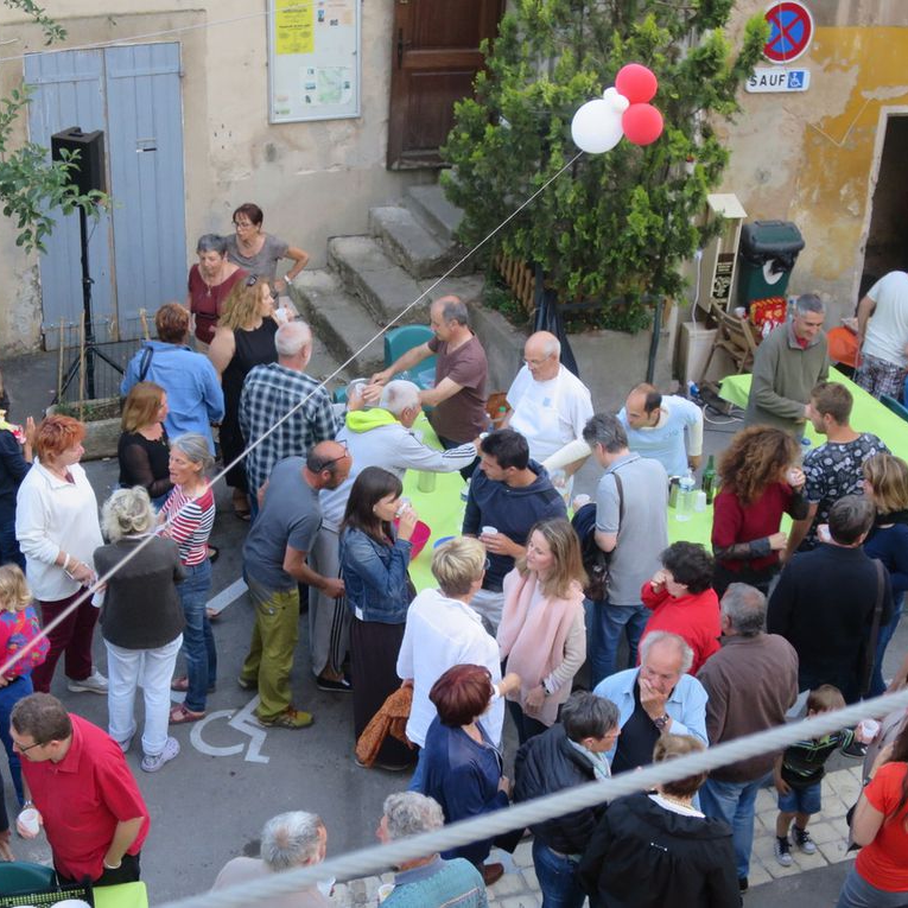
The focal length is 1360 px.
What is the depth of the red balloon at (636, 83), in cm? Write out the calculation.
Opposite edges: (614, 83), (658, 83)
Physical span ≈ 27.2 cm
Span in the image = 658 − 614 = 44 px
Depth = focal length × physical span ÷ span in the image = 1360 × 27.2 ÷ 44 = 840.7 cm
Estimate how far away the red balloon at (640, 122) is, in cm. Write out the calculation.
Opposite edges: (642, 103), (642, 146)
Physical span ≈ 27.0 cm
Span in the image = 146 − 103 = 43 px
Depth = focal length × physical span ÷ span in the image = 1360 × 27.0 ÷ 43 = 854.0 cm
